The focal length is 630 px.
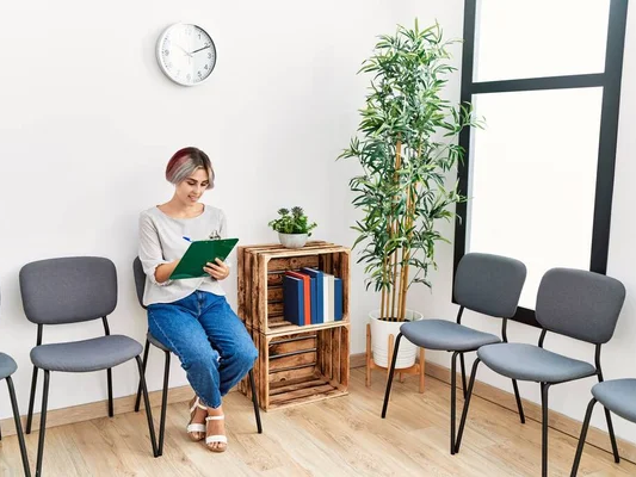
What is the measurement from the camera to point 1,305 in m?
2.91

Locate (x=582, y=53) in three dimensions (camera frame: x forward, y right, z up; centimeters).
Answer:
(297, 126, 88)

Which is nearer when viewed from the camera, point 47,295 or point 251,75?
point 47,295

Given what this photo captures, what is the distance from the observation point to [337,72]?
3.68m

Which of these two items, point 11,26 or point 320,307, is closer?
point 11,26

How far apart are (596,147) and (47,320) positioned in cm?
266

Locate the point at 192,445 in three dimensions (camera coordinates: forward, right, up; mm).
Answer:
(2888, -574, -949)

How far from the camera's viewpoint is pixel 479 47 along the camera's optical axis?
3.54 m

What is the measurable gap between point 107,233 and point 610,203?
2.39 m

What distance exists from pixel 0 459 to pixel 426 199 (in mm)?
2474

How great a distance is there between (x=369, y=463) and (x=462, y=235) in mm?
1491

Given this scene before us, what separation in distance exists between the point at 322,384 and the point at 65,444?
4.58 feet

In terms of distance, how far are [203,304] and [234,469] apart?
77cm

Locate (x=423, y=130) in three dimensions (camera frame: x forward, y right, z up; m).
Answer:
(3.32, 0.56, 0.57)

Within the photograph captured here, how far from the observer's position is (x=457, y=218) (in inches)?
144

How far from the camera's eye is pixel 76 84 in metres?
2.97

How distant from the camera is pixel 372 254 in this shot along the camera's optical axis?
140 inches

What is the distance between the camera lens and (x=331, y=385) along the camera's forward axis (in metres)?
3.60

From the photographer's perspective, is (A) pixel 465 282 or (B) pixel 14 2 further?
(A) pixel 465 282

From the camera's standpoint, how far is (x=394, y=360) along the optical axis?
3.27 metres

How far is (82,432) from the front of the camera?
9.87 feet
